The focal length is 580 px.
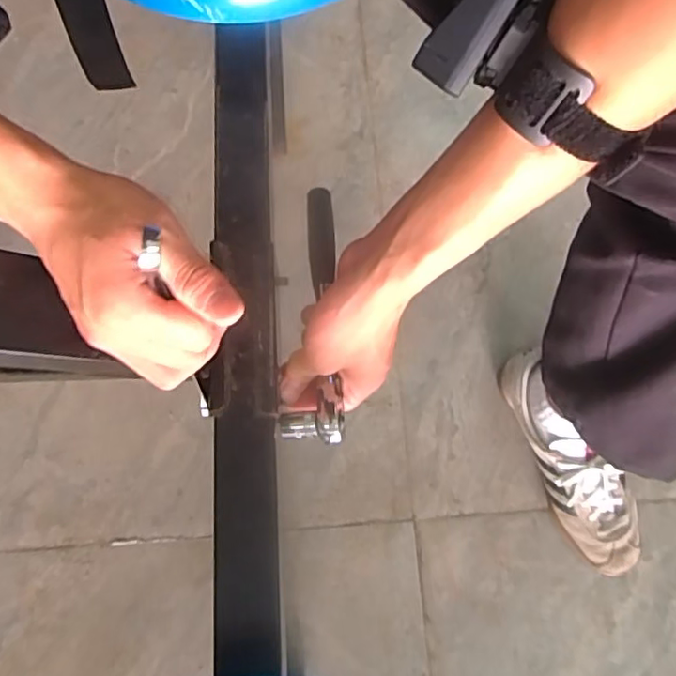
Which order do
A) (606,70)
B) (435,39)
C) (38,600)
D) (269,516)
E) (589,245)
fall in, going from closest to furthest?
1. (606,70)
2. (435,39)
3. (269,516)
4. (589,245)
5. (38,600)

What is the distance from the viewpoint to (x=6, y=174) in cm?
27.0

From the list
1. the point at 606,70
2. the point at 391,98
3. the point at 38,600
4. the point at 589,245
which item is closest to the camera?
the point at 606,70

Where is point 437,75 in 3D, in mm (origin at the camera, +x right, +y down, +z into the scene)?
(49, -130, 288)

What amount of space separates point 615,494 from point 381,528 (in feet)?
0.89

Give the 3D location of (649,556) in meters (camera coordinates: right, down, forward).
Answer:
(0.377, 0.265, 0.721)

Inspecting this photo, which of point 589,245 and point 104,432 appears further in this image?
point 104,432

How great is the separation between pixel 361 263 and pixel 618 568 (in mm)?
553

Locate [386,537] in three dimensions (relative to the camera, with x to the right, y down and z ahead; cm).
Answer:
(5.8, 24.2, 70.9)

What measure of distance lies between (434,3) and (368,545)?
58.2 cm

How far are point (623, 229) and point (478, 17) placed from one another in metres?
0.16

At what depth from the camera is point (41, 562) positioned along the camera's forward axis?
67.9cm

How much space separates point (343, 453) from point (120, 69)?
486 millimetres

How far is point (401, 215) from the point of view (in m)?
0.33

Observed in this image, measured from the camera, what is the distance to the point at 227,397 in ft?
1.24

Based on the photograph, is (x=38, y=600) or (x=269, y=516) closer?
(x=269, y=516)

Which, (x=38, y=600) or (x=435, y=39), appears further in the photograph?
(x=38, y=600)

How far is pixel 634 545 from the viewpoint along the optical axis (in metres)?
0.68

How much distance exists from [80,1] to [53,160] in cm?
17.6

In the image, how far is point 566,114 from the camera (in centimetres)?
26.0

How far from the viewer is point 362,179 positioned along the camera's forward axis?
2.647 ft

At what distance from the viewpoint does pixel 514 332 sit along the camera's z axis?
30.59 inches

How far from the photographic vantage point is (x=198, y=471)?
2.320ft
